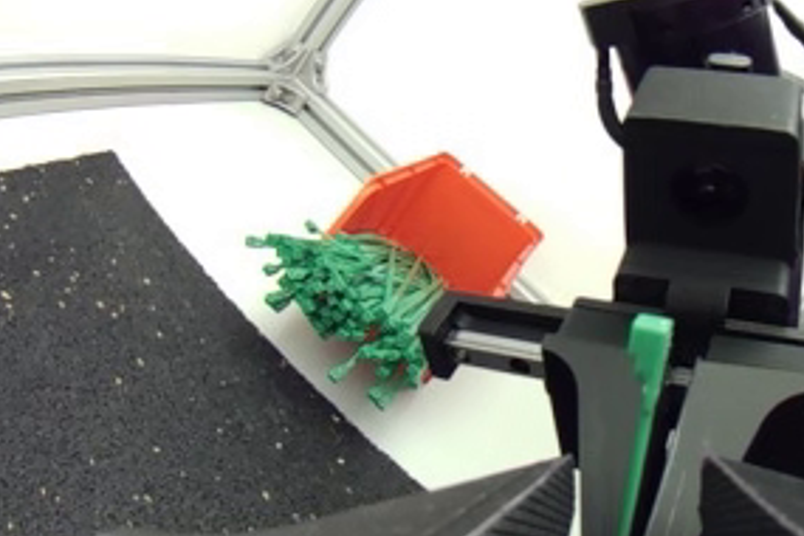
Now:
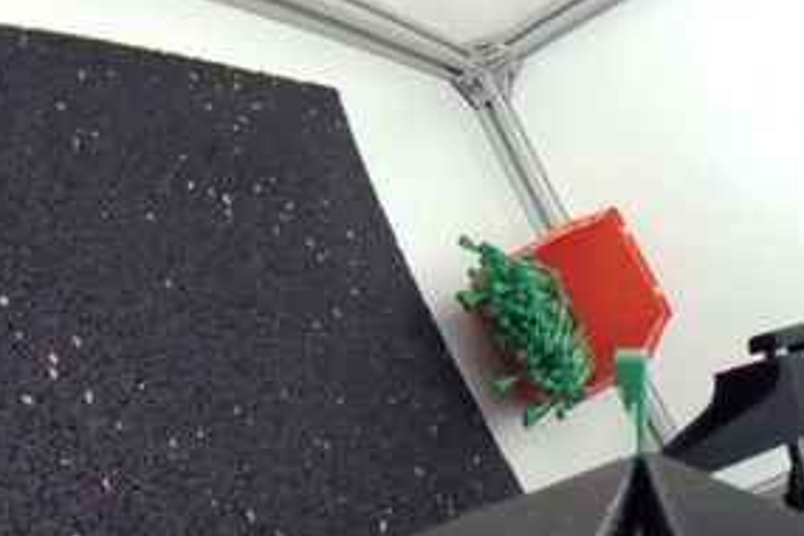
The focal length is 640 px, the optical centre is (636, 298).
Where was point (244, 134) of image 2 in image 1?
[15, 228]
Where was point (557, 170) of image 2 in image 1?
[393, 142]
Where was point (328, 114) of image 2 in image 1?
[107, 177]
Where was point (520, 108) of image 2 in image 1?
[337, 98]
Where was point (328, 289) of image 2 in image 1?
[127, 342]
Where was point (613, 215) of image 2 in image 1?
[446, 160]
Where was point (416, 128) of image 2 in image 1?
[221, 156]
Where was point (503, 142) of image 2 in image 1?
[331, 135]
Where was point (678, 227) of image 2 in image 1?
[529, 148]
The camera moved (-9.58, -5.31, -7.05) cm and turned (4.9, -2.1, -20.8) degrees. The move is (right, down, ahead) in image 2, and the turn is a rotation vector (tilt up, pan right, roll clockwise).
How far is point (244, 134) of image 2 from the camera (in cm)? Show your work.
Same point in image 1: (15, 228)
Lens distortion: too large to triangulate
Depth by eye ≈ 35.9 cm
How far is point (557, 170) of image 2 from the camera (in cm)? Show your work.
Same point in image 1: (393, 142)
Lens distortion: too large to triangulate
Depth by eye ≈ 86.7 cm
